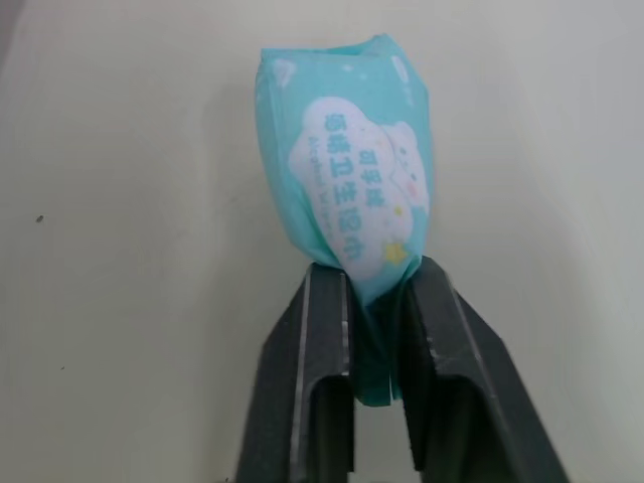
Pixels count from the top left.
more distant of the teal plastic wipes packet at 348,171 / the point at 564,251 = point at 564,251
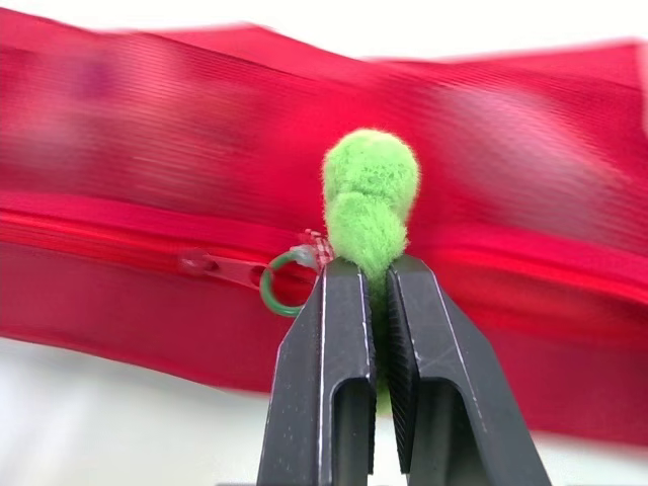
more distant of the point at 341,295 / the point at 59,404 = point at 59,404
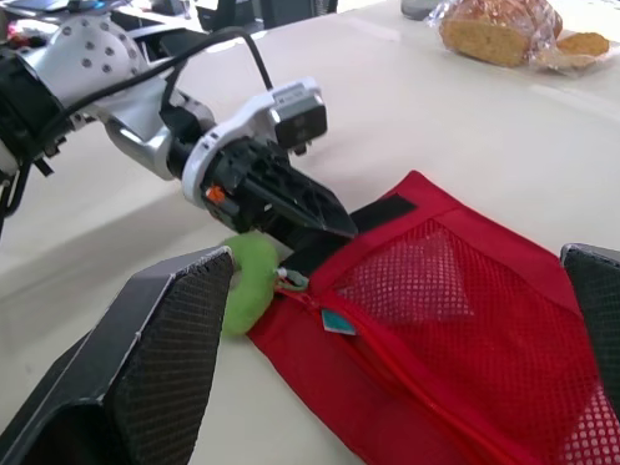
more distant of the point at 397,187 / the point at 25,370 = point at 397,187
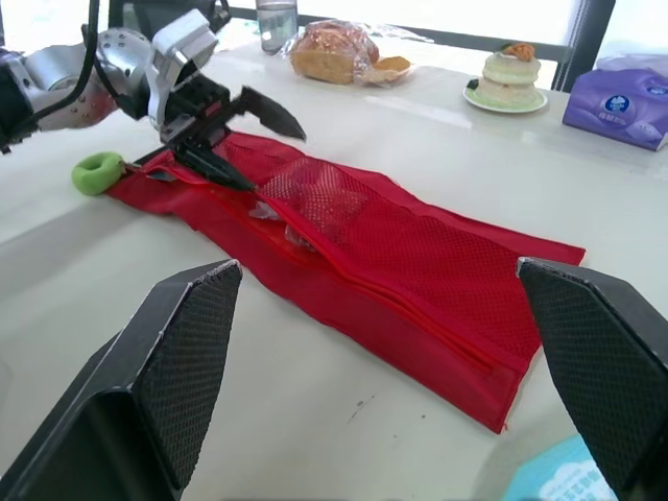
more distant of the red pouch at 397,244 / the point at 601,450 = red pouch at 397,244
